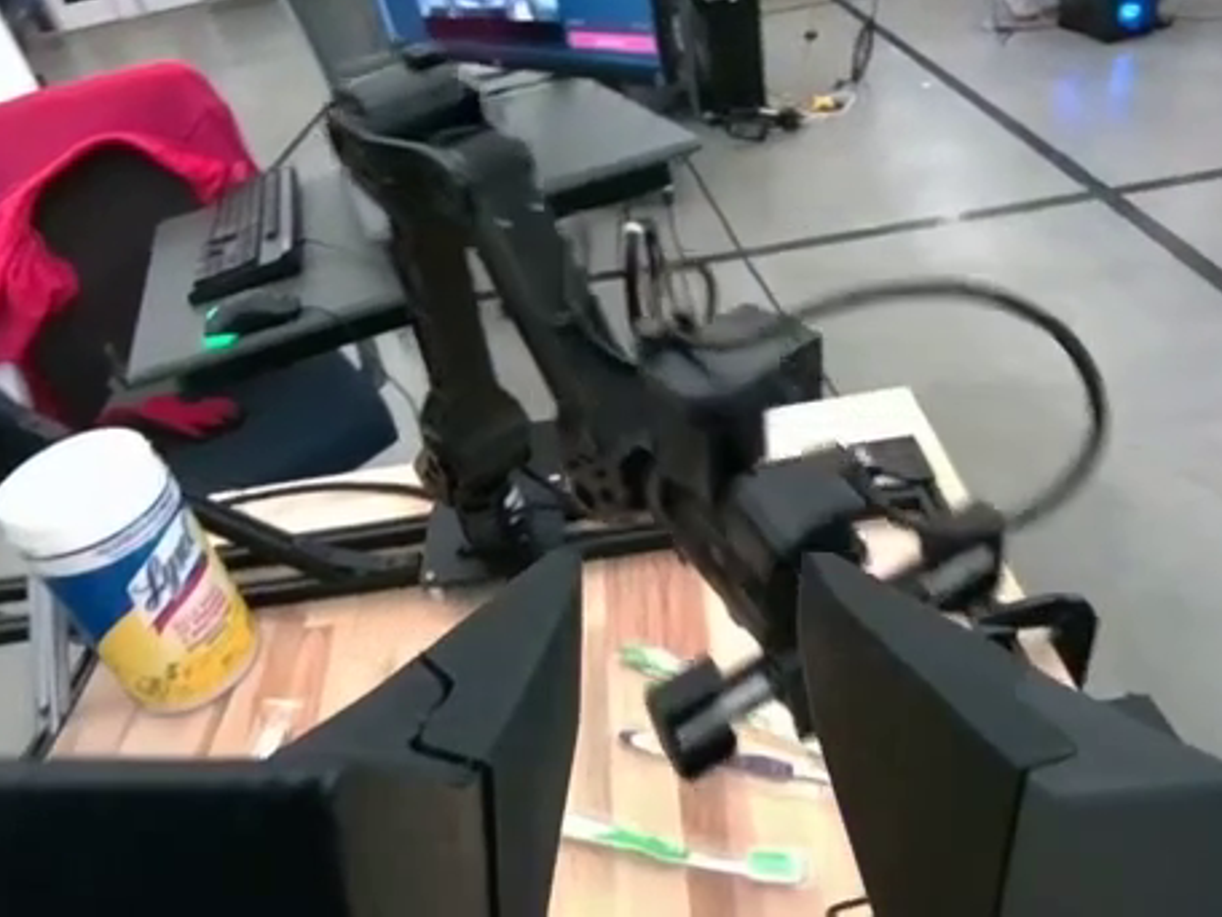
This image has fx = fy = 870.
1. The length of the white-lidded yellow-blue canister @ 92,516 is what? Answer in a sentence.
I make the white-lidded yellow-blue canister @ 92,516 about 22.7 centimetres.
2. Can you measure the green-bristled toothbrush @ 773,864 to the white-lidded yellow-blue canister @ 92,516? Tell me briefly.
Roughly 50.0 centimetres in a straight line.
3. What's the z-distance of the green-bristled toothbrush @ 773,864 from the camera? Tell me briefly.
Depth: 51.9 centimetres.
